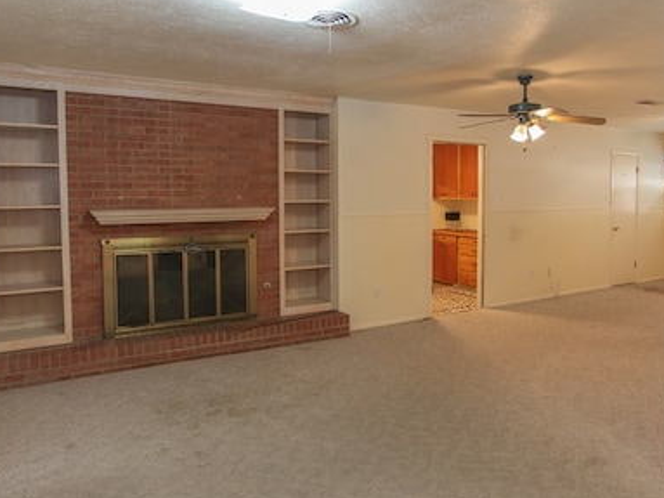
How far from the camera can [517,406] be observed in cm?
344

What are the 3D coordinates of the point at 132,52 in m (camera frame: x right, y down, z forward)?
(-1.31, -1.31, 3.78)

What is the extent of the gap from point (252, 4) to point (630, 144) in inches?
260

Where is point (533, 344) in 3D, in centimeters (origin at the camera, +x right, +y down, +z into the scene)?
(183, 86, 482)

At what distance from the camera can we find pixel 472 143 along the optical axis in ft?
19.9

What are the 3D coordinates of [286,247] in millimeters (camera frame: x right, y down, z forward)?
(-435, -25, 5706)

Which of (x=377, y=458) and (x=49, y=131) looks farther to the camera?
(x=49, y=131)

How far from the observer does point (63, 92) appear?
14.6 feet

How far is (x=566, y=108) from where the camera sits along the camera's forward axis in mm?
5507

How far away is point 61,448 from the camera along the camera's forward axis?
10.5 feet

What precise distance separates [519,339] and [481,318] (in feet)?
2.92

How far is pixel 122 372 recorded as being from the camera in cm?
446

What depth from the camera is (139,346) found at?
15.0 feet

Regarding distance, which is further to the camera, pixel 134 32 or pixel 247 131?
pixel 247 131

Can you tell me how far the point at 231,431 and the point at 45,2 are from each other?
2.45 meters

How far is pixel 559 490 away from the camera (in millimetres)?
2461

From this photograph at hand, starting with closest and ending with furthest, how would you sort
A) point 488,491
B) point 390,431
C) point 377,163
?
point 488,491 → point 390,431 → point 377,163

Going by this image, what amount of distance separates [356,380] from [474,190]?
4.21 metres

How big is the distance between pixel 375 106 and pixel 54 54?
9.22 feet

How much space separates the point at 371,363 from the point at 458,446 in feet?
5.20

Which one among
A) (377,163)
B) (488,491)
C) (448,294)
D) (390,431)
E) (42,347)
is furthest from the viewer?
(448,294)

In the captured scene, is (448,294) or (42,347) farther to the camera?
(448,294)

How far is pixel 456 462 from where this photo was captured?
277 centimetres
